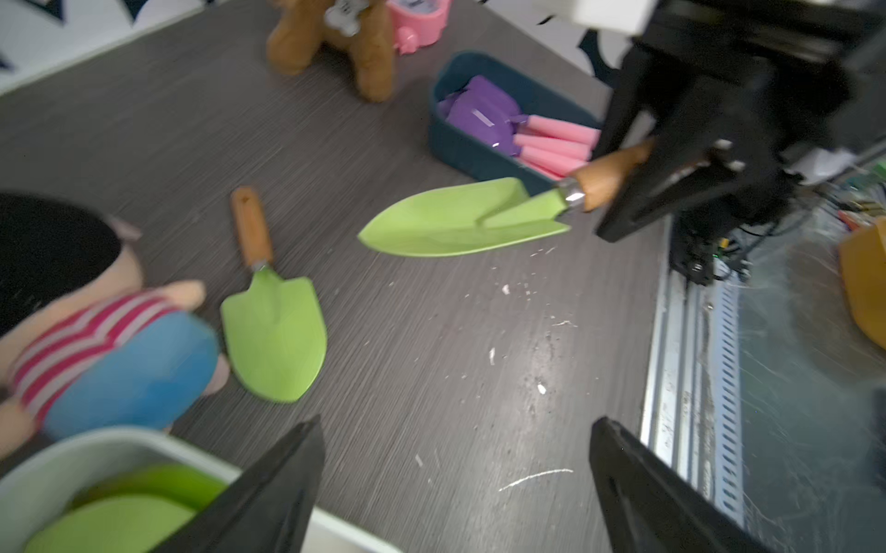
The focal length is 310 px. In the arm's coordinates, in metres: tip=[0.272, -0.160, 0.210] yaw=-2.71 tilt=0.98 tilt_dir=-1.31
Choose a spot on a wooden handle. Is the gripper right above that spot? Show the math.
Wooden handle: pixel (254, 235)
Spot straight below the gripper: (394, 443)
Error right in the picture: about -0.142 m
Error up in the picture: about 0.159 m
Picture right, in the arm's axes = (cos(yaw), sin(yaw)) = (cos(-2.71), sin(-2.71)) = (-0.908, -0.418)
Picture up, in the arm's axes = (-sin(yaw), cos(yaw)) = (0.418, -0.908)
Move = error right * picture right + error up * picture up = -0.142 * (-0.908, -0.418) + 0.159 * (0.418, -0.908) = (0.195, -0.085) m
New position = tip + move = (0.272, -0.160) + (0.195, -0.085) = (0.467, -0.245) m
Length of the move = sqrt(0.195^2 + (-0.085)^2) = 0.213 m
Lined up (within 0.02 m)? 0.213 >= 0.02, so no
